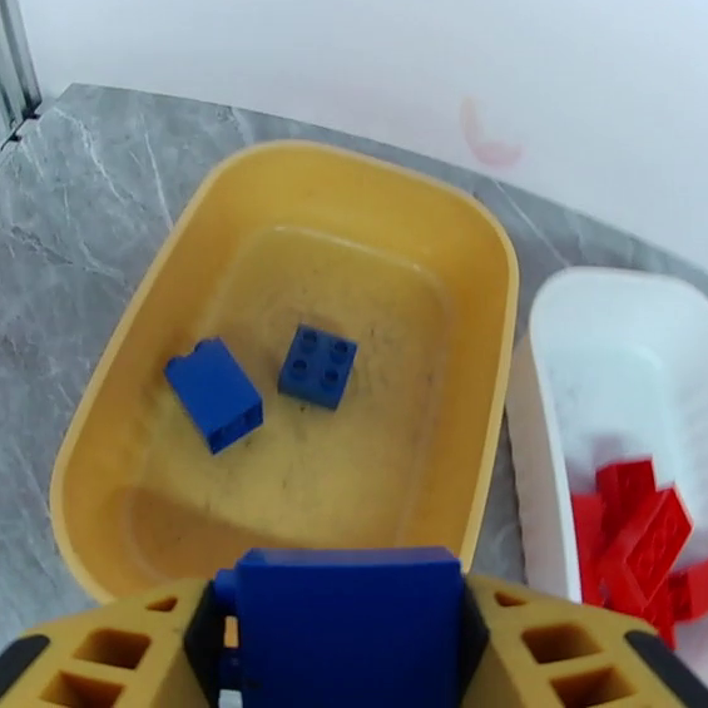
**Which way should I jog the tool to line it up with the yellow container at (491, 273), left or right?**
right

**distance left right from fingers to the blue lego in millimetres?**
1 left

**Still short of the yellow container after the jaws advance 300 mm straight ahead? (yes/no)**
No.

